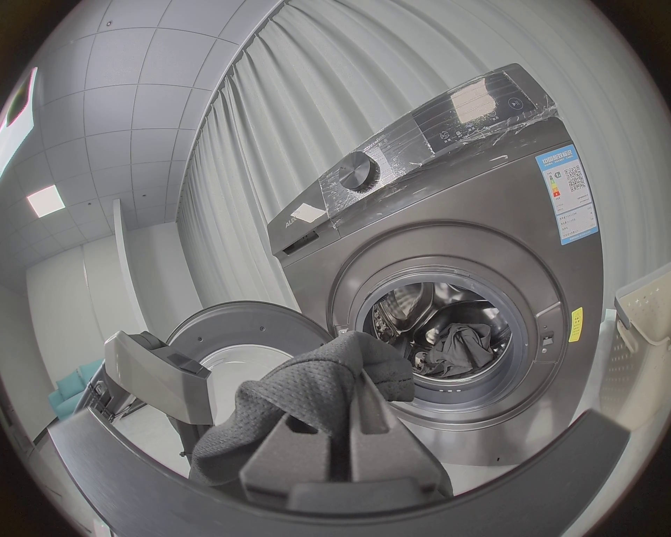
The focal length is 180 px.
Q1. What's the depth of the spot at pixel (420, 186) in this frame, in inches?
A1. ~8.8 in

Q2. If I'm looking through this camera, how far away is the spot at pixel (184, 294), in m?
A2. ~3.027 m

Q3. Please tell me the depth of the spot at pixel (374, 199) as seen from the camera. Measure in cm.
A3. ~26.5 cm

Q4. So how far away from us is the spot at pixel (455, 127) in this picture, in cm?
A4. ~16.8 cm

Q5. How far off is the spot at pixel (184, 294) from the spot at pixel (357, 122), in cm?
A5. ~412.1 cm

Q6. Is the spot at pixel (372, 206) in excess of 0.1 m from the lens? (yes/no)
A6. yes

